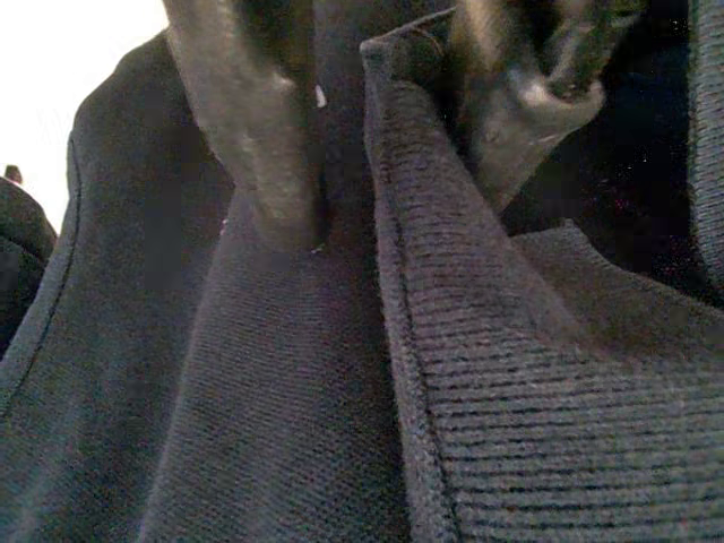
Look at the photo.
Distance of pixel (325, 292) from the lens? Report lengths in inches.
3.6 in
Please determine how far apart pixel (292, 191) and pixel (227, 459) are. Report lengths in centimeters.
4.9 cm
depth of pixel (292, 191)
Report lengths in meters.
0.076 m
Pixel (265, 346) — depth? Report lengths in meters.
0.089 m
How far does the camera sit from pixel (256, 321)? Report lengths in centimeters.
9.4 cm
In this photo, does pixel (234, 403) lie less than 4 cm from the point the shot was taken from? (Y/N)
N
